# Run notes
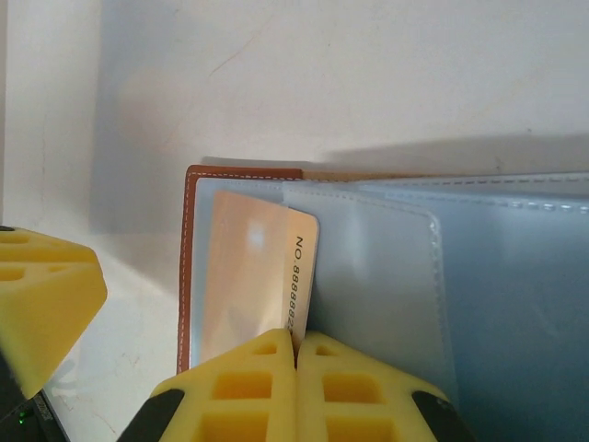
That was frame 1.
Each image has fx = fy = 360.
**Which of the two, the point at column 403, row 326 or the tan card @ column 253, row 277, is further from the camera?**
tan card @ column 253, row 277

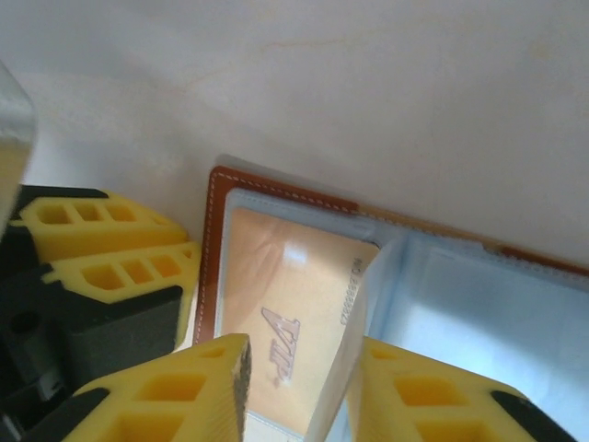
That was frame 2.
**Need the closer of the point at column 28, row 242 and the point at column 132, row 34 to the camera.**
point at column 28, row 242

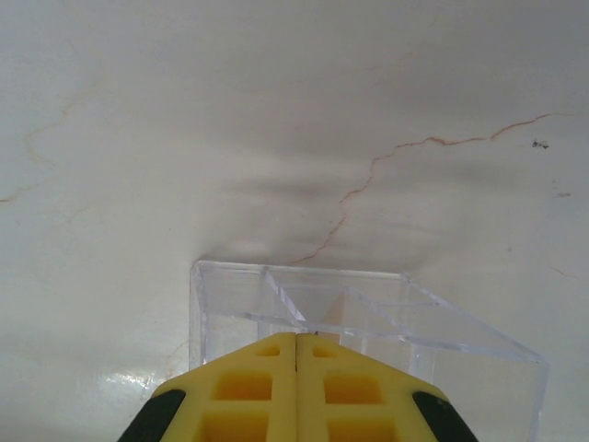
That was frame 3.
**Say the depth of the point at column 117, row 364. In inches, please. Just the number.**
6.8

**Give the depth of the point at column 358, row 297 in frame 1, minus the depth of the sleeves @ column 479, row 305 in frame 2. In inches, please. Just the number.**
-0.9

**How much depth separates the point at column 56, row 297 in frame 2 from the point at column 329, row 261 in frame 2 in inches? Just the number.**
1.0

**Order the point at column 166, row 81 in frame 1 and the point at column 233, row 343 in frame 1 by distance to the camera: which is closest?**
point at column 233, row 343 in frame 1

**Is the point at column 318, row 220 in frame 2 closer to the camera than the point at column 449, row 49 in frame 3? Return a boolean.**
True

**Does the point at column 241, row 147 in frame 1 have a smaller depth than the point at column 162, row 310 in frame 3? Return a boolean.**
True

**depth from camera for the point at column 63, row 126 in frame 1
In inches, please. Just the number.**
11.0

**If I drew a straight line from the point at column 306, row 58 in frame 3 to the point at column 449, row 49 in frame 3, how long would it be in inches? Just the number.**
2.3

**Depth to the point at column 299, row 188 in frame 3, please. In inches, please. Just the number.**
6.1

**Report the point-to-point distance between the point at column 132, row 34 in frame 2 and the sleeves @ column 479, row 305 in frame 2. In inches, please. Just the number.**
6.2

